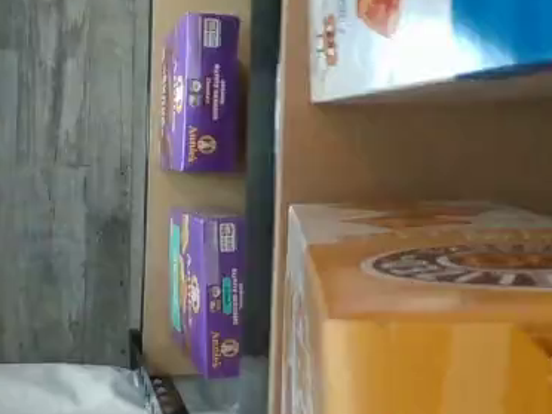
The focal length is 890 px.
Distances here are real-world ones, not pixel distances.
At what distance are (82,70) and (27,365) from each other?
1.073ft

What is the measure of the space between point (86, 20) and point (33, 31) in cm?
5.8

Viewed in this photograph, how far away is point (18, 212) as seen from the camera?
3.317 feet

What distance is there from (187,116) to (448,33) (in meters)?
0.58

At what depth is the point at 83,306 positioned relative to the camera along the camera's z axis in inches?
40.55

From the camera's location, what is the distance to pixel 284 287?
1.091 ft

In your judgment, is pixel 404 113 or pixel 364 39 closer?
pixel 364 39

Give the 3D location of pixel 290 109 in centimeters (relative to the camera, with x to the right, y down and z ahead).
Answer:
(0.5, -3.7, 33.3)

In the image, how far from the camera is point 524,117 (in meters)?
0.35

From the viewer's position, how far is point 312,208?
1.055 ft

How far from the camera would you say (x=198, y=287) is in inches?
31.79

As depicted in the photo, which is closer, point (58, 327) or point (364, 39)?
point (364, 39)

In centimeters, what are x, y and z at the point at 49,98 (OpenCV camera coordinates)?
(-25.0, -12.1, 101.2)

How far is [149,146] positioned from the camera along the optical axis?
983 mm

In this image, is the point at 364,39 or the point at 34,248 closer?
the point at 364,39

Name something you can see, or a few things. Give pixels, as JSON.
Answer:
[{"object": "round logo", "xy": [527, 267]}]

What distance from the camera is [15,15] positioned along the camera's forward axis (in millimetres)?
1000

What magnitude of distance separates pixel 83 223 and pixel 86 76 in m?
0.17
